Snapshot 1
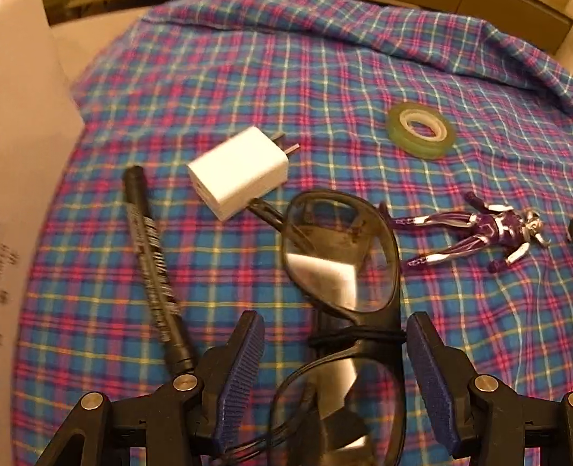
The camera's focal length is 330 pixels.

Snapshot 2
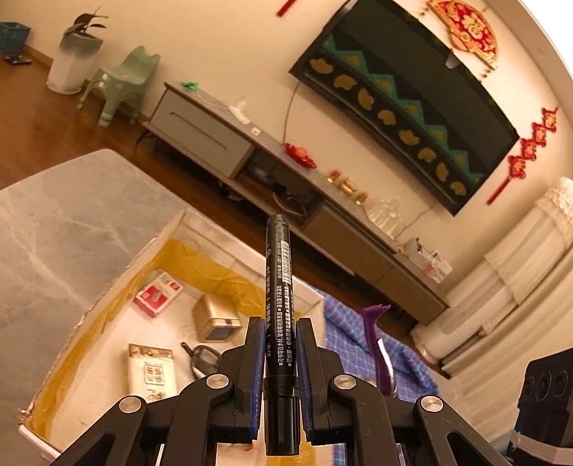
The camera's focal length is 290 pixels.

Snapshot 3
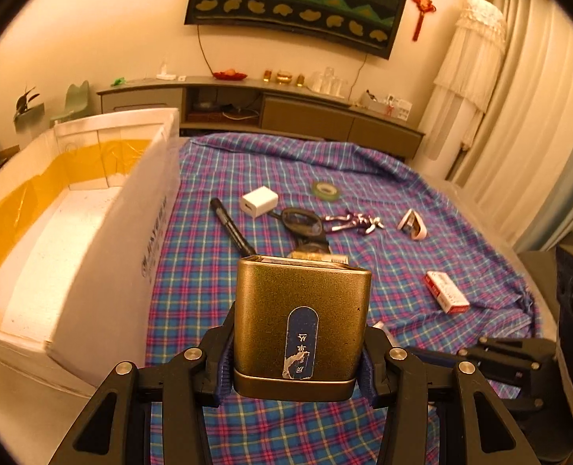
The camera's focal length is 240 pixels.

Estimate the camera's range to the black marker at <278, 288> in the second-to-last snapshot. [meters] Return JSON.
{"value_m": 0.135}

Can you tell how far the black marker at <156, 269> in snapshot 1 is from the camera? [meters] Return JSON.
{"value_m": 0.140}

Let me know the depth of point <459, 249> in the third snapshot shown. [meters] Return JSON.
{"value_m": 0.368}

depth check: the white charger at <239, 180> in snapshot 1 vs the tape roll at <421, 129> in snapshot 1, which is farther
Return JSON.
{"value": "tape roll"}

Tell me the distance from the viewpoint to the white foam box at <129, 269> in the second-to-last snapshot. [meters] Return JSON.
{"value_m": 0.219}

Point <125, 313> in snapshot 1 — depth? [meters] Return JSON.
{"value_m": 0.141}

